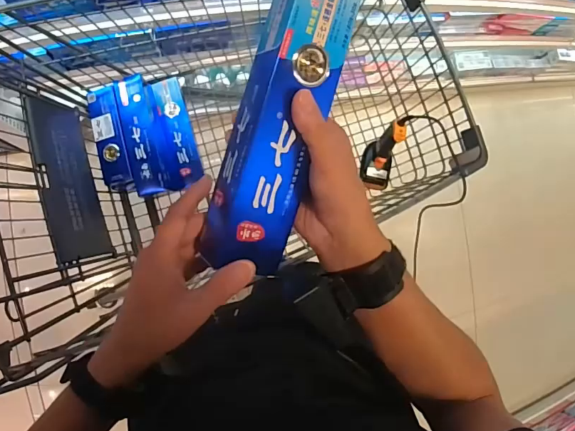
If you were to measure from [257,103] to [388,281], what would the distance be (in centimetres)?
16.5

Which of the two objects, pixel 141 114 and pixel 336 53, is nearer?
pixel 336 53

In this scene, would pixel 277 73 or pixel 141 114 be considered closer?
pixel 277 73

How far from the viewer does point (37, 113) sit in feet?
1.946

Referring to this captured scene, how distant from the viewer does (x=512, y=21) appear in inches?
40.92

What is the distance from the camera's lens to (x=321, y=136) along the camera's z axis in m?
0.303

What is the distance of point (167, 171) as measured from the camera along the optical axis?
0.789 meters

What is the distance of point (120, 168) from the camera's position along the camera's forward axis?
2.463 feet

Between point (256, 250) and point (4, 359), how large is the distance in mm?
320

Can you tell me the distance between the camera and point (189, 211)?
32.2 cm

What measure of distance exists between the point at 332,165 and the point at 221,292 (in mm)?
119

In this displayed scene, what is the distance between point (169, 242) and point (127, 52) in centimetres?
68.8

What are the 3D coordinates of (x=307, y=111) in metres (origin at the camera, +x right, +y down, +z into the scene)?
(0.014, -0.072, 0.297)

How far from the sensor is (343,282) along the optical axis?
33.7 centimetres

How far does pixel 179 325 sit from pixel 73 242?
0.385 m

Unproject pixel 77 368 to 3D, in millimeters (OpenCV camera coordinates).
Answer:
(-156, 121, 293)

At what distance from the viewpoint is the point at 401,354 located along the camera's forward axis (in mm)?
343

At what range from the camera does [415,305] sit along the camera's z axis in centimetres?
34.4

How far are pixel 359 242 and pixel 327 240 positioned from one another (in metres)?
0.027

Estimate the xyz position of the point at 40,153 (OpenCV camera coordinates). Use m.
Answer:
(-0.363, -0.086, 0.568)
